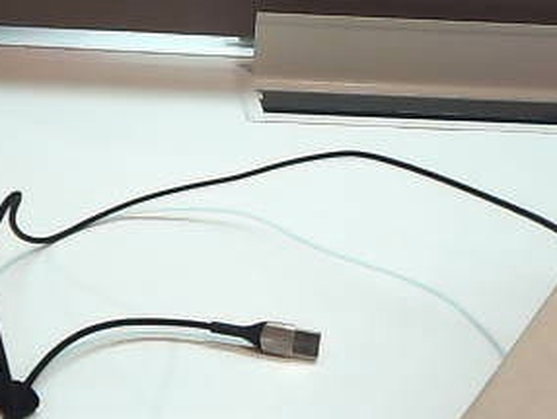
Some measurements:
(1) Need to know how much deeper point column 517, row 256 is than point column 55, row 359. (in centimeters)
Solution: 13
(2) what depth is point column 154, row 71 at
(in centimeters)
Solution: 76
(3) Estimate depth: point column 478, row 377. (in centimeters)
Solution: 42
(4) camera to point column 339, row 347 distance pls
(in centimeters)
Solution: 43
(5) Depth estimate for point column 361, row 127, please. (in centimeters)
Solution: 68
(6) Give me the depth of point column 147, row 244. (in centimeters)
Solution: 50
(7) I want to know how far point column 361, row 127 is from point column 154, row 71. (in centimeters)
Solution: 19
